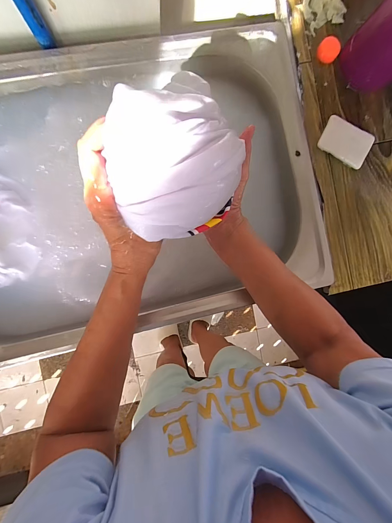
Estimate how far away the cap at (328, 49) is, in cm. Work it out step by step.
Edges: (329, 35), (329, 64)
Actual size ≈ 4.3 cm
Apparent size = 64 - 35 = 29 px
Focal length ≈ 260 px
Distance = focal length × actual size / apparent size = 260 × 4.3 / 29 = 38.6 cm
